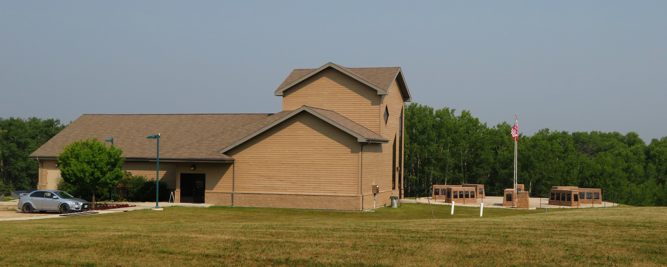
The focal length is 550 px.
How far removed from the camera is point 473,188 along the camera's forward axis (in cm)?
4062

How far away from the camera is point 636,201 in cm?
7262

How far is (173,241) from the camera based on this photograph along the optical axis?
16.7 m

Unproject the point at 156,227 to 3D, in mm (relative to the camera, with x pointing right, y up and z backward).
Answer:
(-6714, -3578, -20734)

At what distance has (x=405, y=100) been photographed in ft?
138

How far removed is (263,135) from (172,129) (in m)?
12.6

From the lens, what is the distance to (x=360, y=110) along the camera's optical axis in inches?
1391

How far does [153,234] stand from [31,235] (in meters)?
3.87

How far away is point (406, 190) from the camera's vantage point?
7562 centimetres

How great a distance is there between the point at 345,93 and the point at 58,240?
21.8m

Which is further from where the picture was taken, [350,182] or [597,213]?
[350,182]

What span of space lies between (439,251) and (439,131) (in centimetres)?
6017

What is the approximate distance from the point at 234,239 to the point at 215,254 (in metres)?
2.02

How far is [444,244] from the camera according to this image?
15969 mm

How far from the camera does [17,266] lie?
13.7m

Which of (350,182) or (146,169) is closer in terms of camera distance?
(350,182)

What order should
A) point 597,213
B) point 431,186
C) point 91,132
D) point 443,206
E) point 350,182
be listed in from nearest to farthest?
point 597,213 < point 350,182 < point 443,206 < point 91,132 < point 431,186

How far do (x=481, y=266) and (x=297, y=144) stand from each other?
1941 cm

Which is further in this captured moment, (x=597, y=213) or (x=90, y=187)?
(x=90, y=187)

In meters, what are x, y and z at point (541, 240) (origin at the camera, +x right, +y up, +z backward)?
(6.36, -3.27, -16.72)

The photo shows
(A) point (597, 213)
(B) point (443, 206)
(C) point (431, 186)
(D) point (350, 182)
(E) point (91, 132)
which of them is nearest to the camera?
(A) point (597, 213)

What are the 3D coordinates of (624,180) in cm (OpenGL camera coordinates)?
(3953, -636, -7406)

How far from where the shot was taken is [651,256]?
1423cm
